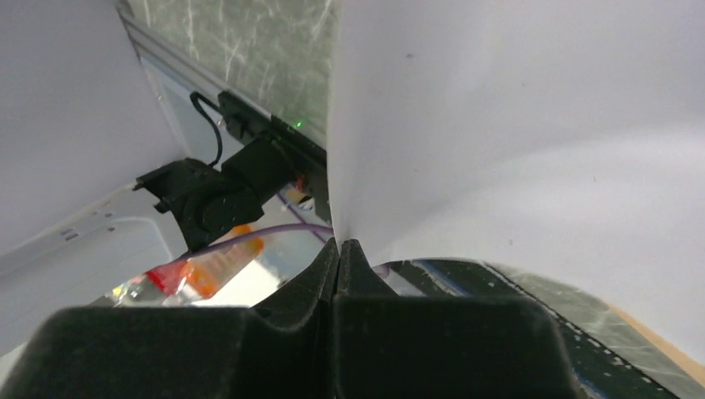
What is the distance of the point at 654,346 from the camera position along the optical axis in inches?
9.97

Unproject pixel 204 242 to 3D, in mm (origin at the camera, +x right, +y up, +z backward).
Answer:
(-147, -42, -341)

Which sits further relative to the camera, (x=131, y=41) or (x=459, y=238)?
(x=131, y=41)

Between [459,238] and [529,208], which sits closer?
[529,208]

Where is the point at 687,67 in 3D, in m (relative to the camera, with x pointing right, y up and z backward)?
(0.135, 0.053, -0.147)

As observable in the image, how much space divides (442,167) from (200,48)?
1.043 feet

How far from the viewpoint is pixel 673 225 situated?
7.21 inches

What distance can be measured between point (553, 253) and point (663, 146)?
0.312 feet

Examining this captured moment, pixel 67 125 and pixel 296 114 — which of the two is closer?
pixel 296 114

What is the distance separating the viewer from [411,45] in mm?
201

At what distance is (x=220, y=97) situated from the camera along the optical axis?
0.421 metres

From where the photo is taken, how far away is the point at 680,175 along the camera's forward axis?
0.559 ft

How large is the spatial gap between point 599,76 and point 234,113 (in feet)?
1.205

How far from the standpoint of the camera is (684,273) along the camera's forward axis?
193 mm

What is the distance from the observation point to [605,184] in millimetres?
194

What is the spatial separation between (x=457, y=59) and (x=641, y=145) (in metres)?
0.101

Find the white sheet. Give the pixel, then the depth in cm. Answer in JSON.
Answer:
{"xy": [515, 133], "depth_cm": 20.6}

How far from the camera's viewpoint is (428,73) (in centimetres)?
20.7
